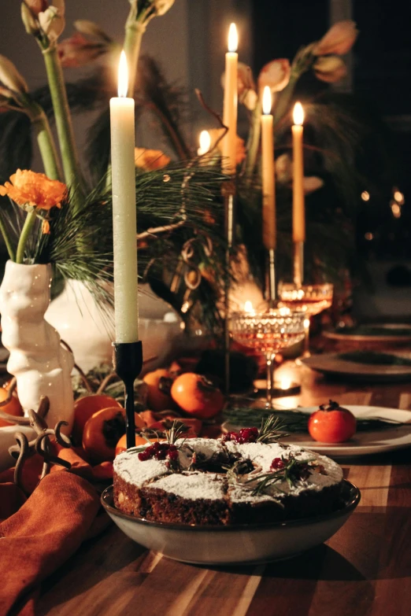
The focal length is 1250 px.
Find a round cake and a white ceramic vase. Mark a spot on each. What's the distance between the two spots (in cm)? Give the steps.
Round cake: at (225, 481), depth ≈ 106.5 cm
White ceramic vase: at (101, 327), depth ≈ 175.5 cm
Offset across the image ≈ 20.3 cm
Depth offset = 175.5 - 106.5 = 69.0 cm
Distance = √(offset across the image² + depth offset²) = √(20.3² + 69.0²) = 71.9 cm
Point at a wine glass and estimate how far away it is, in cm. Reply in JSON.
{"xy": [268, 334], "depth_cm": 174.7}
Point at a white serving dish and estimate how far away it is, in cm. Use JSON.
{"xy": [234, 534], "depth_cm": 103.3}
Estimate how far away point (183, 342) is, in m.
1.905
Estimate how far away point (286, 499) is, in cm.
104.6
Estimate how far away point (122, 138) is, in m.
1.198
